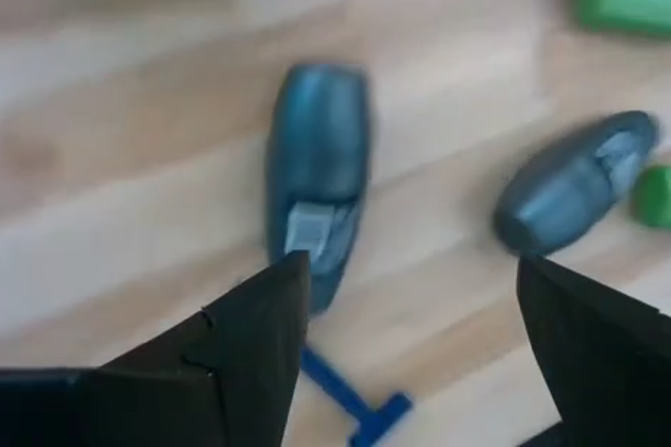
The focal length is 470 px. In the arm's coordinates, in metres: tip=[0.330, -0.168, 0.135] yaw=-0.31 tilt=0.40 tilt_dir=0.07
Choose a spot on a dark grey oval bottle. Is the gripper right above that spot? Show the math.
Dark grey oval bottle: at (315, 173)
Going straight down, the gripper lands at: (319, 197)
Gap right in the image ≈ -0.002 m
Gap up in the image ≈ 0.009 m
Image right, in the arm's axes = (cos(yaw), sin(yaw)) = (cos(-0.31), sin(-0.31)) = (0.952, -0.305)
Image up, in the arm's axes = (-sin(yaw), cos(yaw)) = (0.305, 0.952)
Move = gap right · image right + gap up · image up = -0.002 · (0.952, -0.305) + 0.009 · (0.305, 0.952) = (0.001, 0.009) m
New position = tip + move = (0.330, -0.168) + (0.001, 0.009) = (0.331, -0.159) m
Length of the move = √(0.001² + 0.009²) = 0.009 m
Lined up (within 0.02 m)? 0.009 < 0.02, so yes
